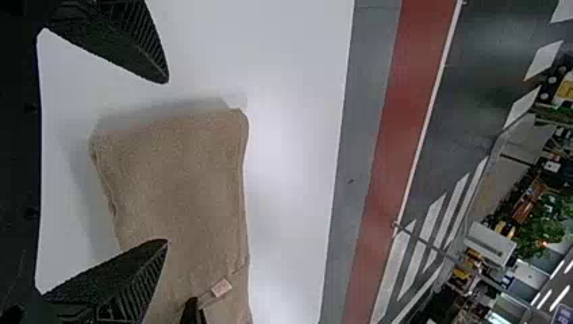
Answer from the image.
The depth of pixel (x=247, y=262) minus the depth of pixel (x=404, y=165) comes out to -97.4 inches.
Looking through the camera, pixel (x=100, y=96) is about 10.8 inches away.
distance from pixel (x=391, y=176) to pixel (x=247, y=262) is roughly 102.1 inches
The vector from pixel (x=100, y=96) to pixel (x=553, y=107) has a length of 350.8 inches.
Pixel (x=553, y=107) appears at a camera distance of 258.2 inches.
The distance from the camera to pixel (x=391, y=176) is 112.7 inches.
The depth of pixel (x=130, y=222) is 12.2 inches.
